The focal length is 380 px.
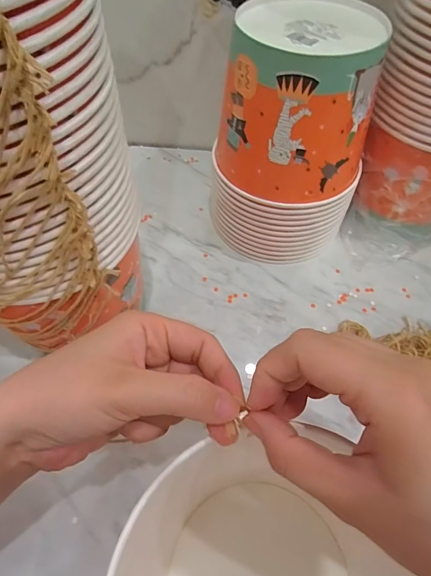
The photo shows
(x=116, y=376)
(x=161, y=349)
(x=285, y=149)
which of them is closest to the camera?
(x=116, y=376)

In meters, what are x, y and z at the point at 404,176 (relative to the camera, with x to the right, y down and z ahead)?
(0.198, -0.117, 0.395)

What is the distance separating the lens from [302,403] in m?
0.206

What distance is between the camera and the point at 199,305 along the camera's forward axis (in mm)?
421

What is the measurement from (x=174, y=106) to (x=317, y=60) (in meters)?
0.293

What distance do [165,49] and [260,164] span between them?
0.780 feet

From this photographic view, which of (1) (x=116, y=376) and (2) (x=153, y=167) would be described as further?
(2) (x=153, y=167)

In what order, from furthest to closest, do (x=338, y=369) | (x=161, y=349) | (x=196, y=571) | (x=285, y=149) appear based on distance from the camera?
(x=285, y=149)
(x=196, y=571)
(x=161, y=349)
(x=338, y=369)

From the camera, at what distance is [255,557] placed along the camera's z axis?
28.3 centimetres

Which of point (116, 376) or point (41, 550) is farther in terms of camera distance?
point (41, 550)

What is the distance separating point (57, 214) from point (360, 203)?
358 millimetres

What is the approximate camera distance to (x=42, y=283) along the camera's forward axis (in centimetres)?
24.7

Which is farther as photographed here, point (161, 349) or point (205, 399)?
point (161, 349)

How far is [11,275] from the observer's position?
23.5 cm

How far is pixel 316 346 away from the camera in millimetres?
162

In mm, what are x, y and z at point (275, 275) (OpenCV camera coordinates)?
(70, -15, 440)

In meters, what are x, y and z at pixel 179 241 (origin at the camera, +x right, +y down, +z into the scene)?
(-0.046, -0.058, 0.472)

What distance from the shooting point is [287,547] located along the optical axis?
0.285 meters

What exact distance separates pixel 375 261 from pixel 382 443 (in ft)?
1.137

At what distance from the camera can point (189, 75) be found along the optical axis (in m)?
0.496

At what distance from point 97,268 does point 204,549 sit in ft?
0.739

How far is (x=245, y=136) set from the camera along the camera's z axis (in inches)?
13.72
